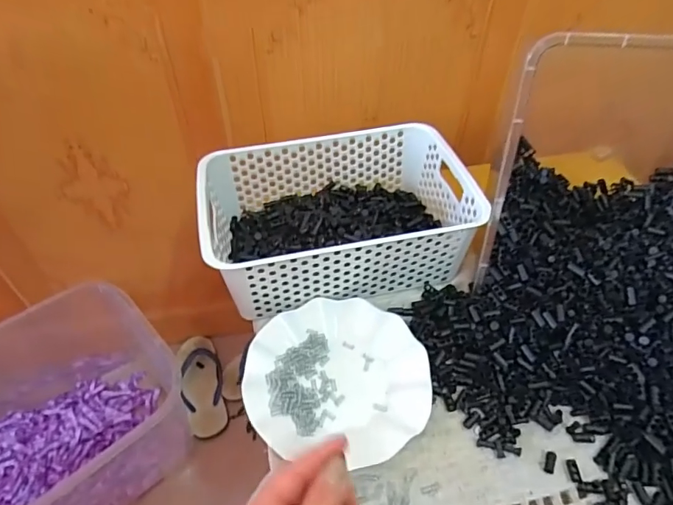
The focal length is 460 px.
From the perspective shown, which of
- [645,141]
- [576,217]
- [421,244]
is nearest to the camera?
[421,244]

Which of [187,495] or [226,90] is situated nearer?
[226,90]

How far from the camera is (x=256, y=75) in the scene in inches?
25.57

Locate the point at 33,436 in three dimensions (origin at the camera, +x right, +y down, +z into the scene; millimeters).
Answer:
(-573, 347, 867)

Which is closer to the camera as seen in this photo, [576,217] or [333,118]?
[576,217]

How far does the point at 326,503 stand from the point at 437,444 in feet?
0.54

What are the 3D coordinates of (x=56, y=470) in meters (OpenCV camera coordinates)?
(-0.505, 0.392, 0.826)

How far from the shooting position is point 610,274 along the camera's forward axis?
481mm

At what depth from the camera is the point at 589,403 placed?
0.46 m

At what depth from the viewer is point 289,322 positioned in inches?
20.31

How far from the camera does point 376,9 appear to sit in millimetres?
622

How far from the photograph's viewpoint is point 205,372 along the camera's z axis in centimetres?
100.0

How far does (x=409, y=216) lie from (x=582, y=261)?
213 mm

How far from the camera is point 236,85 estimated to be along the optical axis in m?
0.65

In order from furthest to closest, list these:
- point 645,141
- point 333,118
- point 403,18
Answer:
point 645,141, point 333,118, point 403,18

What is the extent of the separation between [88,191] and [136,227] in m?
0.10

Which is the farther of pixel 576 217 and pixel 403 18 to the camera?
pixel 403 18

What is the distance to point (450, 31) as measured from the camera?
2.143ft

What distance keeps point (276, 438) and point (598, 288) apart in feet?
1.18

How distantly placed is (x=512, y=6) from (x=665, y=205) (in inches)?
13.36

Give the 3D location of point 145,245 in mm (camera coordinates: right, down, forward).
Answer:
(-356, -13, 855)

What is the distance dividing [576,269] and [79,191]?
2.355ft

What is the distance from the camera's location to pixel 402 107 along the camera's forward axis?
2.378 feet
